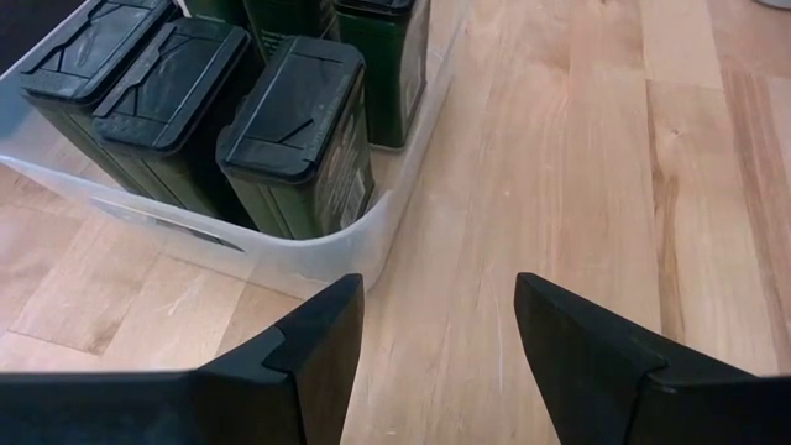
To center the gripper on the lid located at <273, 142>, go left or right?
Left
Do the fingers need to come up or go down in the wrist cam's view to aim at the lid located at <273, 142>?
Up
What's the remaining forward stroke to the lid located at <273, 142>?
19 mm
